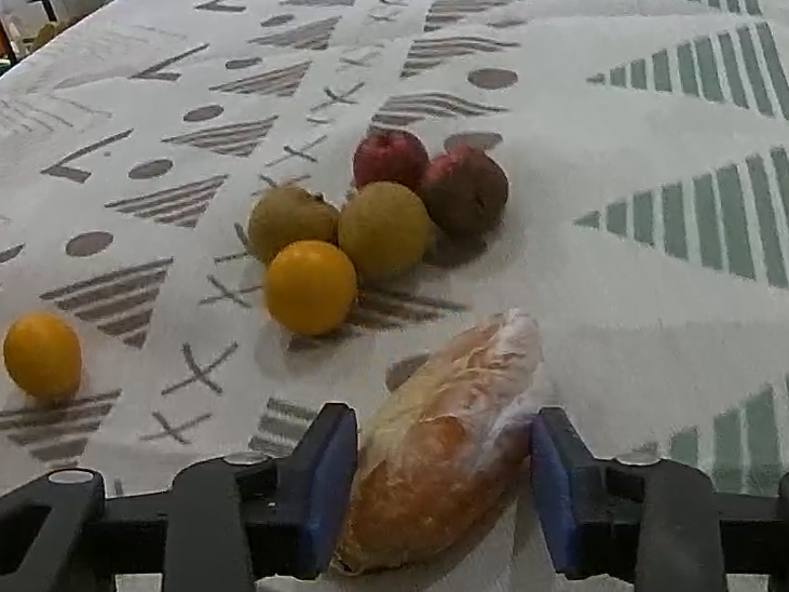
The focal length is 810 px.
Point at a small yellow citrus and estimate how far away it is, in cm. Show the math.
Location: (308, 280)
Edges: (310, 240), (310, 335)
Size in pixels = 335 - 240 = 95 px
True size: about 2.5 cm
Depth = focal length * true size / size in pixels = 810 * 2.5 / 95 = 21.3 cm
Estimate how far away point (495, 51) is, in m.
0.319
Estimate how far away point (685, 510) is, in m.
0.083
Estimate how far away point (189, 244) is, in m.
0.248
